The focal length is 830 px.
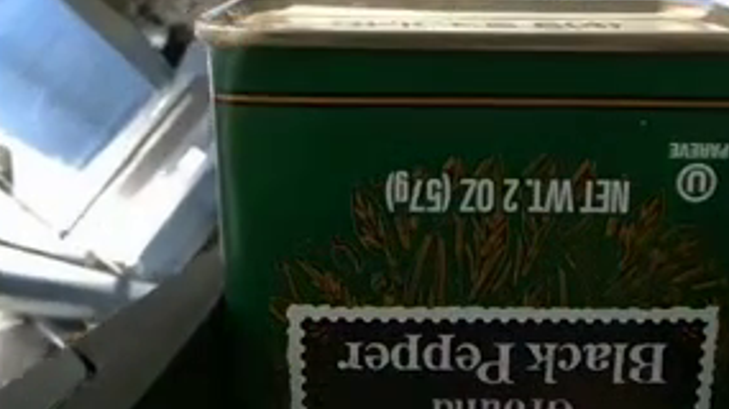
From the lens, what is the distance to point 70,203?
135.03 inches

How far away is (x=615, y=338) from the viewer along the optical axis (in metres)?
0.082

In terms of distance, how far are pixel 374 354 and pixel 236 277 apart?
0.051 feet

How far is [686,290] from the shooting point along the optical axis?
0.265ft

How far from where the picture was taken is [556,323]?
0.082m

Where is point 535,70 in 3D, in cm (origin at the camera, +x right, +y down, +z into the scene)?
(1.6, -1.2, 7.4)

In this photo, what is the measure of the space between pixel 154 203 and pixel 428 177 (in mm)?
3764

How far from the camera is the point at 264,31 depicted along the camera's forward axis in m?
0.074

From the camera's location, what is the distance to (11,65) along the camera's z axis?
2342mm

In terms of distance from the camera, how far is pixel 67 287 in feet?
9.449

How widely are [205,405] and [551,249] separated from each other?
0.114ft

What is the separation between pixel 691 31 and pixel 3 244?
259.4 centimetres

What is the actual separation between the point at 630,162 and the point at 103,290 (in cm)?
335.1

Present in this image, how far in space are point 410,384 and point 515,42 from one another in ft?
0.115

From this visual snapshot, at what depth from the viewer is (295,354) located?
8.4 centimetres

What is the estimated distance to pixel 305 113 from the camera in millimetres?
76

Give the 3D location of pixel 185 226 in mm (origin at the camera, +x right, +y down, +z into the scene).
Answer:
(-834, 94, 3994)

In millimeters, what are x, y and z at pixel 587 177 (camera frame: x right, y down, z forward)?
(21, -3, 77)
